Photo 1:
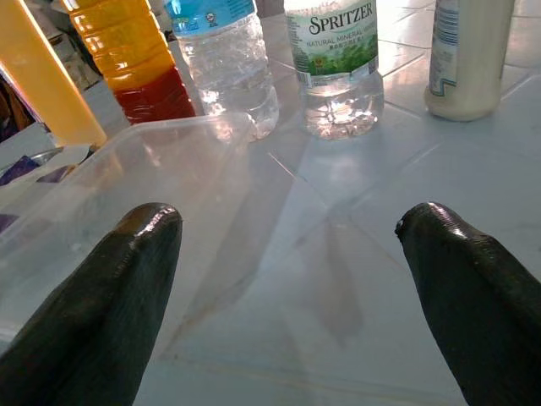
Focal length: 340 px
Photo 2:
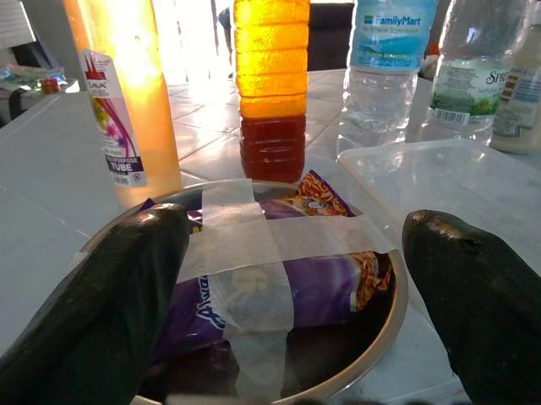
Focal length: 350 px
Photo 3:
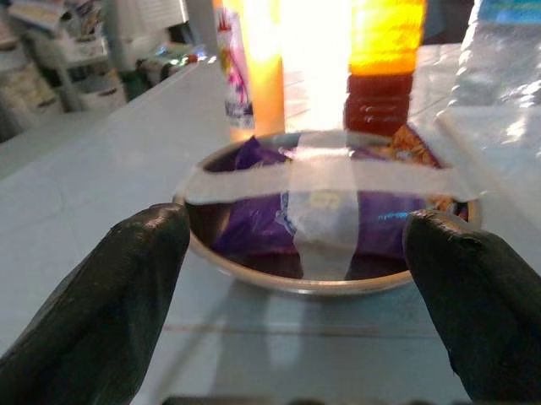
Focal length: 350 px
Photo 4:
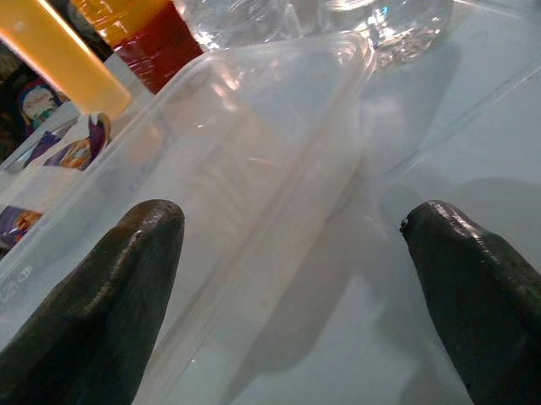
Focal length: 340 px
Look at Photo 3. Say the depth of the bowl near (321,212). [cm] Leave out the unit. 17
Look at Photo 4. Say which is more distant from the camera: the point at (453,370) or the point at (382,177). point at (382,177)
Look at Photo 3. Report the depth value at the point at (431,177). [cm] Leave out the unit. 18
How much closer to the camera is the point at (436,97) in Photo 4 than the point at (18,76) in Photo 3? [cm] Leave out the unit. 104
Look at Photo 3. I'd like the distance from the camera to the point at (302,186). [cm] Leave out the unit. 18
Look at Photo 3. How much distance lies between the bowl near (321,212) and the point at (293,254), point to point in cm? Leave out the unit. 3
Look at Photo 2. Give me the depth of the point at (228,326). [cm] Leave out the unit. 14
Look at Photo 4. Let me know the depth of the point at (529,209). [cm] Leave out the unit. 10
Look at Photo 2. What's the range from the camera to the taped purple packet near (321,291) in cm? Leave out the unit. 15
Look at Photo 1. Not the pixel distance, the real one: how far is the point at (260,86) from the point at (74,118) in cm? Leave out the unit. 20
